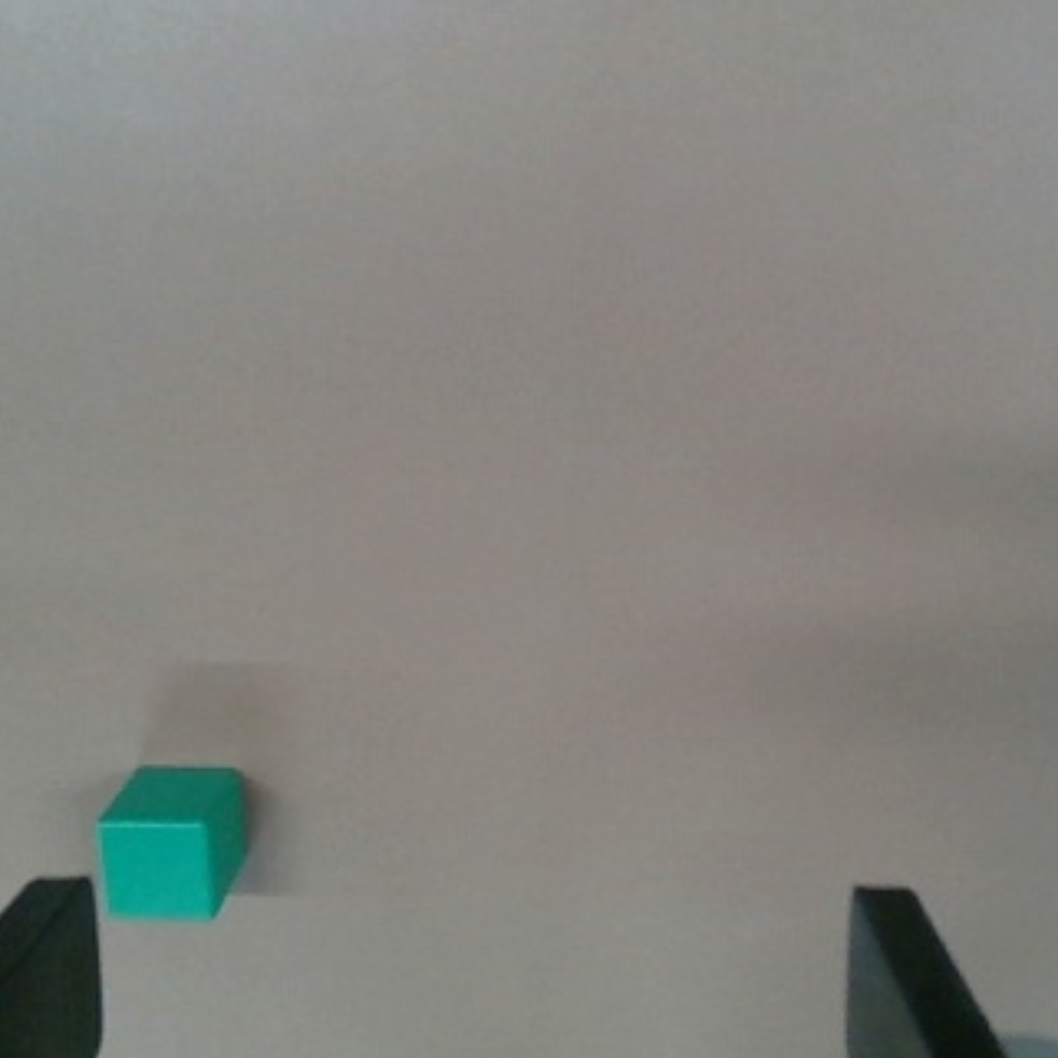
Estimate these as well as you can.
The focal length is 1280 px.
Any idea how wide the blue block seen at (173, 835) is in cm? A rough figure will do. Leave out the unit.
6
